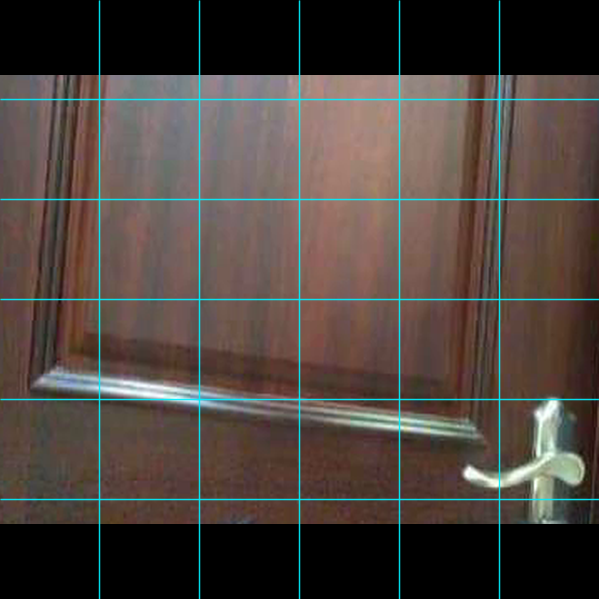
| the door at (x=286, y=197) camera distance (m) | 0.546 |
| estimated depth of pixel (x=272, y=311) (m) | 0.538 |
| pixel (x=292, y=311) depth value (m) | 0.537 |
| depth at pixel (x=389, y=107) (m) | 0.551 |
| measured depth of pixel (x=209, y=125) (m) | 0.553 |
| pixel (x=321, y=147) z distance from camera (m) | 0.549 |
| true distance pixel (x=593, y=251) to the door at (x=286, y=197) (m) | 0.317 |
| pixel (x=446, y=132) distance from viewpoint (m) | 0.548 |
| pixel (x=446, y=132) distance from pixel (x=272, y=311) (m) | 0.221 |
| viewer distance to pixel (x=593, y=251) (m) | 0.534 |
